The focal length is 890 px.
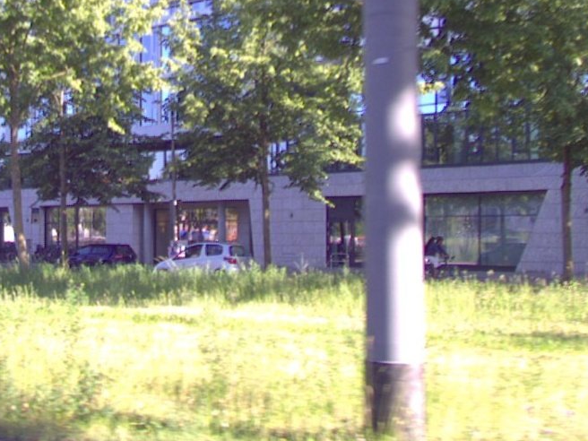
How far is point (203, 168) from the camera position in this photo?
3286 centimetres

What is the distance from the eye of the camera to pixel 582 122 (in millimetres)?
27005

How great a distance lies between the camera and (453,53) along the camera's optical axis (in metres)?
16.8

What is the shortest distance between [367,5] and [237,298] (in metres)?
12.2

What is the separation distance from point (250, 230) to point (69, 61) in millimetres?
27757

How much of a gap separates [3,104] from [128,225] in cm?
2964

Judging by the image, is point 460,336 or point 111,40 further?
point 111,40

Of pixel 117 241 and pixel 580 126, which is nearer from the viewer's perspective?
pixel 580 126

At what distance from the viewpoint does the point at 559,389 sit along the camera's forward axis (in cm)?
783

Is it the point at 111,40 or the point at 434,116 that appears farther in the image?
the point at 434,116

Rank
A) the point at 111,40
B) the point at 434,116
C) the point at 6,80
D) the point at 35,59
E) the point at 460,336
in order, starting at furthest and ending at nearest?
the point at 434,116 > the point at 6,80 > the point at 111,40 > the point at 35,59 > the point at 460,336

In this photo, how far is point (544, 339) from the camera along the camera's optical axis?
480 inches

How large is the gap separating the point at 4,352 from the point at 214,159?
24939 millimetres

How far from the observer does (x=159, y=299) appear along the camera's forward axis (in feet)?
57.5

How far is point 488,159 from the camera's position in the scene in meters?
48.5

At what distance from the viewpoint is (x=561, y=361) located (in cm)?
702

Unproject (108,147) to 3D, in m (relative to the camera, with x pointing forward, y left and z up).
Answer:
(37.95, 8.03, 3.09)

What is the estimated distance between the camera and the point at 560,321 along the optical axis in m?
14.2

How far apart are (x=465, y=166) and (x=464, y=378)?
3507 cm

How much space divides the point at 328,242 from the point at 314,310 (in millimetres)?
30675

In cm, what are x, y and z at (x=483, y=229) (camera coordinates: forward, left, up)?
(4330, -829, -37)

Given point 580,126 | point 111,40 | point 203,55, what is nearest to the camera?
point 111,40

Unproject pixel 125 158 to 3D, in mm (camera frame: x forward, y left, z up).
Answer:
(38923, 7474, 2688)
